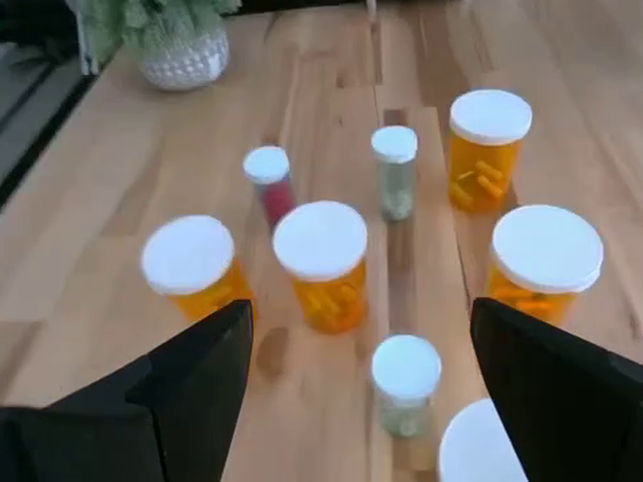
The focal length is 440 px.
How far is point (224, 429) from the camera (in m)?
0.09
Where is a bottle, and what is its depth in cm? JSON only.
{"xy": [393, 139], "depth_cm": 25.3}
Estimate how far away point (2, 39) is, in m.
0.59
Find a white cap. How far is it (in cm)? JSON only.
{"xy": [548, 245], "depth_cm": 18.7}
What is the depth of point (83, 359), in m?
0.26
